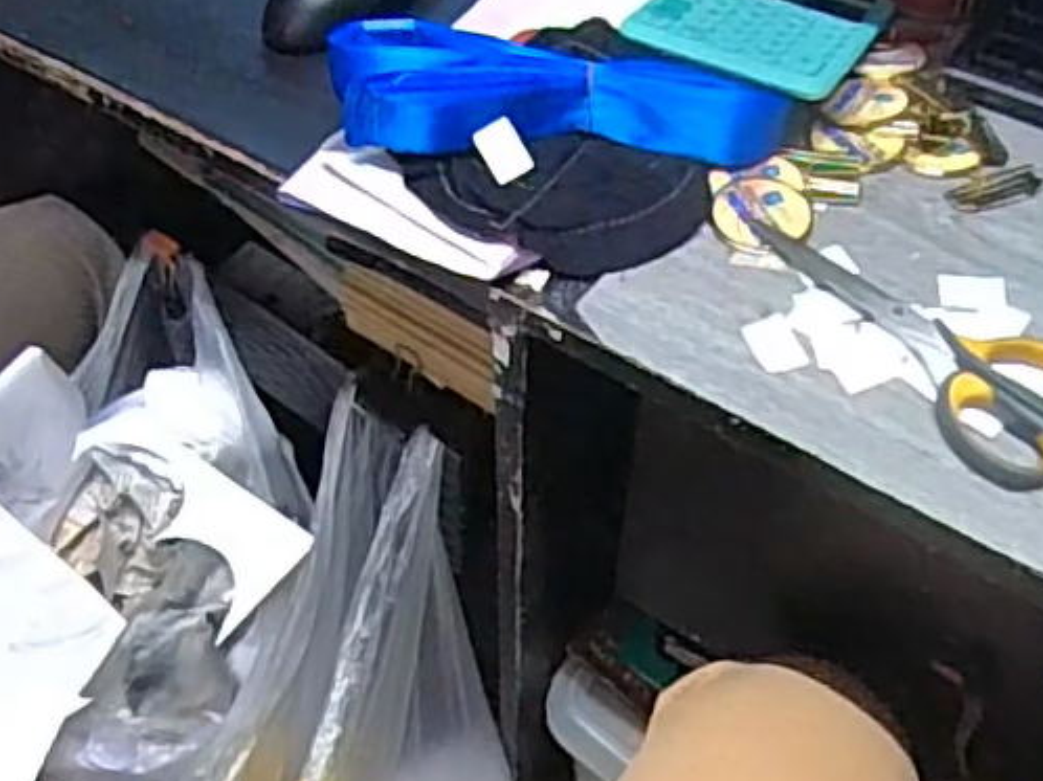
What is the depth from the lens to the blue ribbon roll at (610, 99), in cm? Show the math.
Edge pixels: (331, 85), (792, 102)
Real size across the view ~ 21.5 cm
Size in pixels = sqrt((792 - 331)**2 + (102 - 85)**2) = 461 px
Focal length ~ 1180 px
Depth = focal length * real size / size in pixels = 1180 * 21.5 / 461 = 55.0 cm
